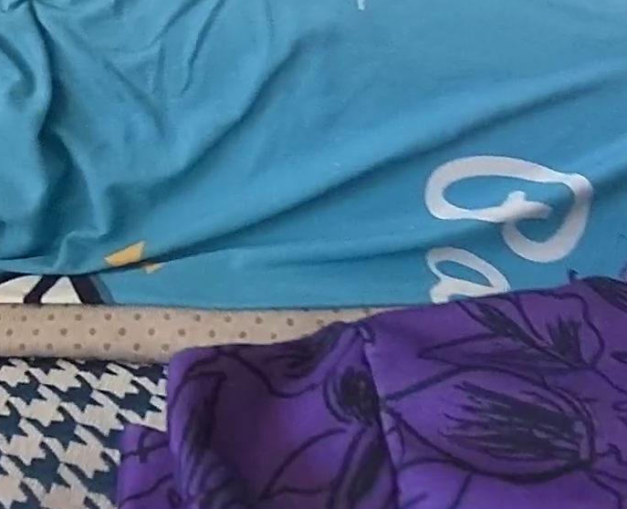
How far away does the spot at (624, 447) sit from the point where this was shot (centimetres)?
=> Maybe 18.0 centimetres.
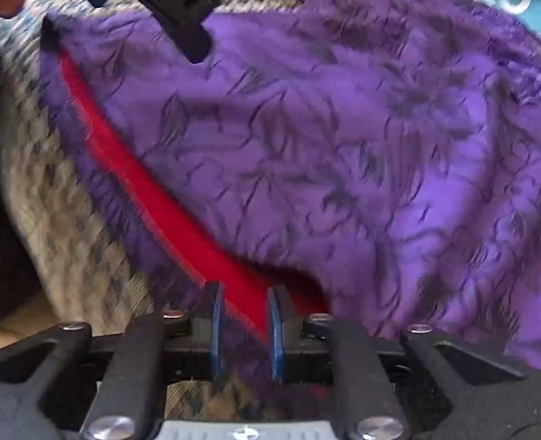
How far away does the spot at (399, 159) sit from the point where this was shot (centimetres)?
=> Maybe 26.7 centimetres.
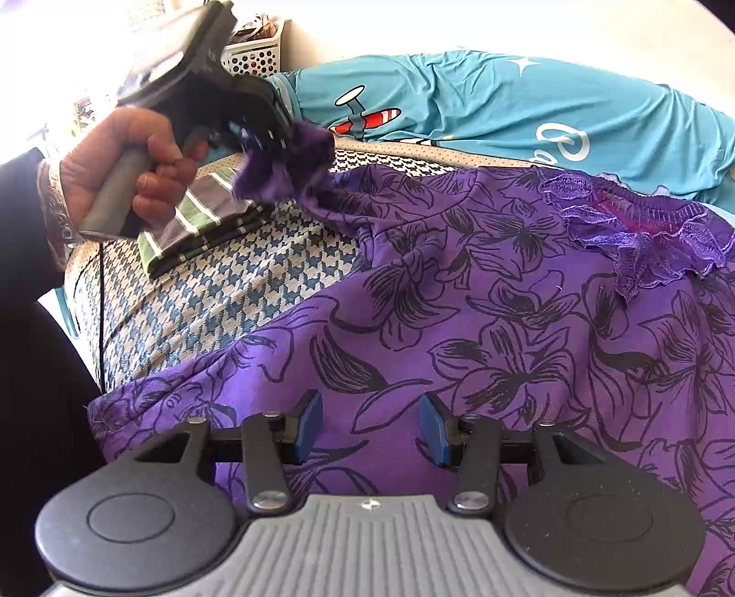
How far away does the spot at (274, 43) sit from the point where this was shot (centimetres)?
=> Maybe 61.4 centimetres.
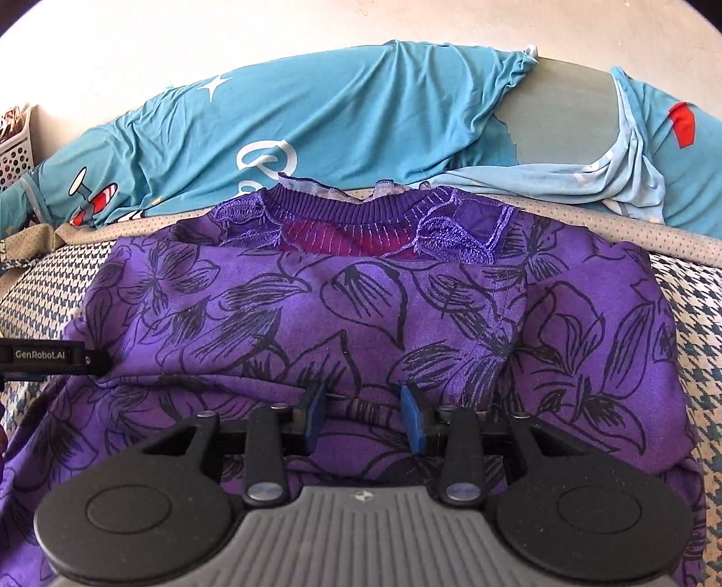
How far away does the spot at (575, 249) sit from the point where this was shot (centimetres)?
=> Maybe 20.1 centimetres.
